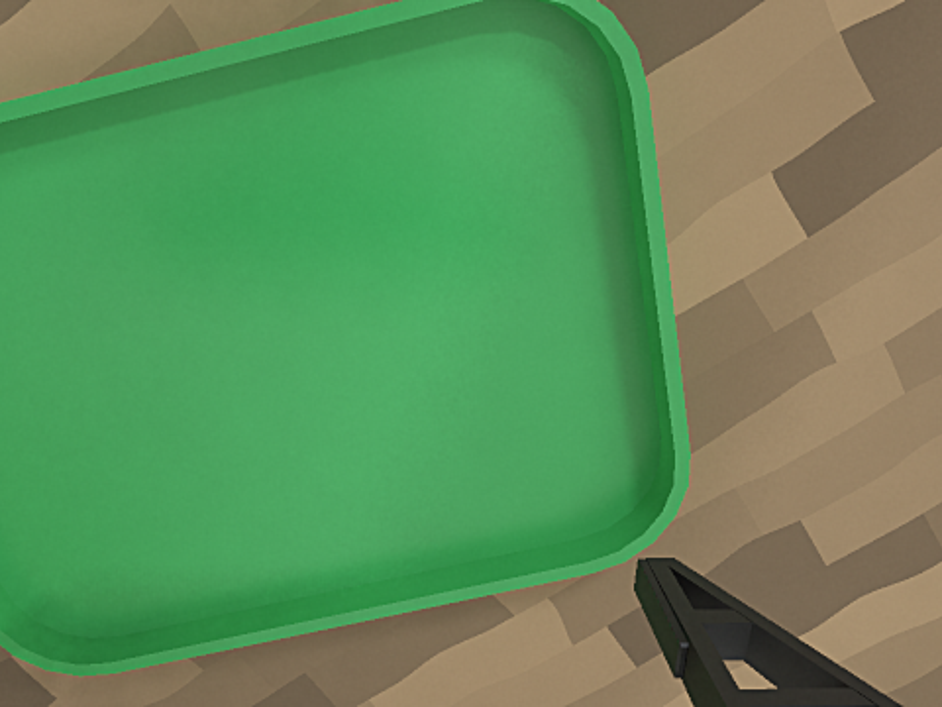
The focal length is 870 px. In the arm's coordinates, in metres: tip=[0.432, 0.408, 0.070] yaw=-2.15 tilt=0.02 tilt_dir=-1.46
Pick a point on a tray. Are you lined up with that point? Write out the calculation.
Tray: at (271, 328)
Spot straight below the gripper: (320, 357)
Offset right in the picture ≈ -0.011 m
Offset up in the picture ≈ 0.008 m
Picture right, in the arm's axes = (cos(yaw), sin(yaw)) = (cos(-2.15), sin(-2.15)) = (-0.547, -0.837)
Picture up, in the arm's axes = (-sin(yaw), cos(yaw)) = (0.837, -0.547)
Move = offset right × picture right + offset up × picture up = -0.011 × (-0.547, -0.837) + 0.008 × (0.837, -0.547) = (0.013, 0.005) m
New position = tip + move = (0.432, 0.408) + (0.013, 0.005) = (0.445, 0.413) m
Length of the move = √(0.013² + 0.005²) = 0.014 m
Lined up (within 0.02 m)? 0.014 < 0.02, so yes
